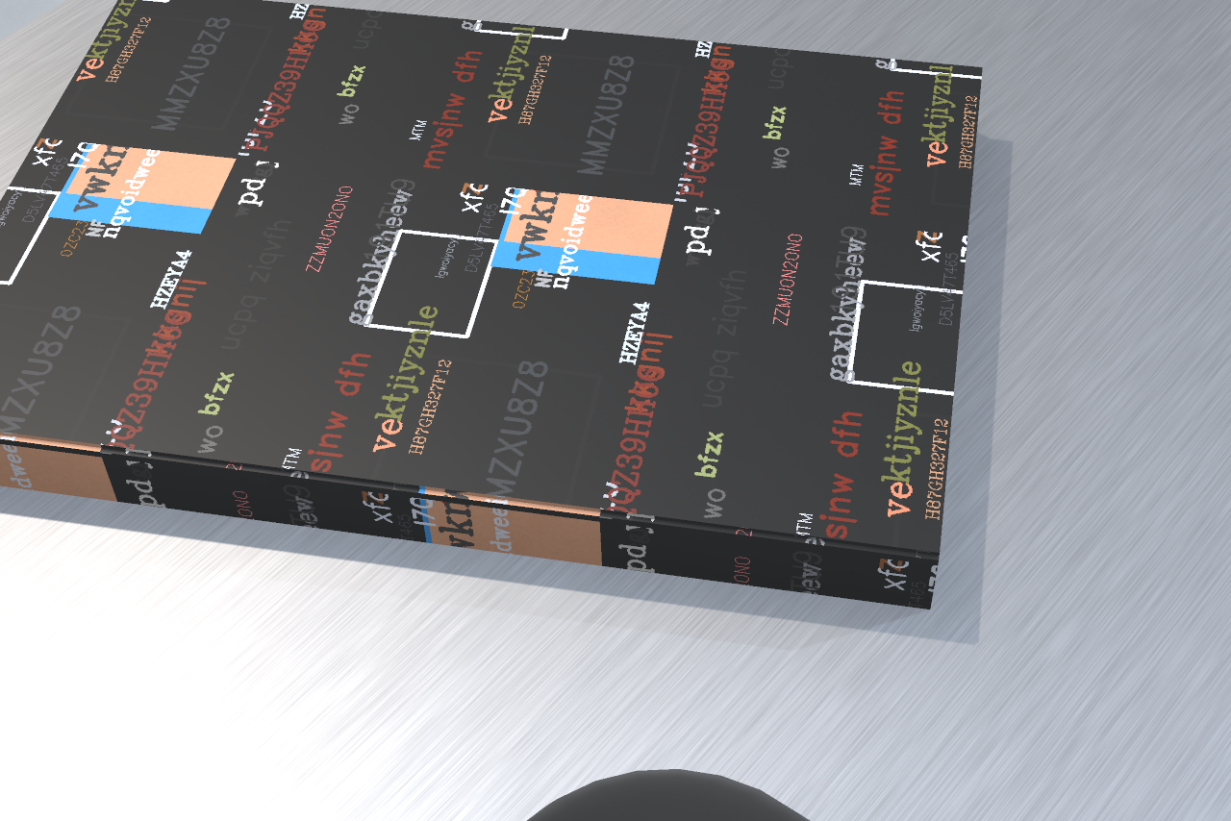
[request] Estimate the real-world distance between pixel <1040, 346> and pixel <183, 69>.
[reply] 20.9 cm
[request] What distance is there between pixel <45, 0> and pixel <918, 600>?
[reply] 71.1 cm
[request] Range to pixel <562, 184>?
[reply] 41.7 cm
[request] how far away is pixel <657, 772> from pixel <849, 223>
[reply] 16.6 cm
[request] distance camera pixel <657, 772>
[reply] 27.6 cm
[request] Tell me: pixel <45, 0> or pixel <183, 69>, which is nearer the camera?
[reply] Pixel <183, 69>
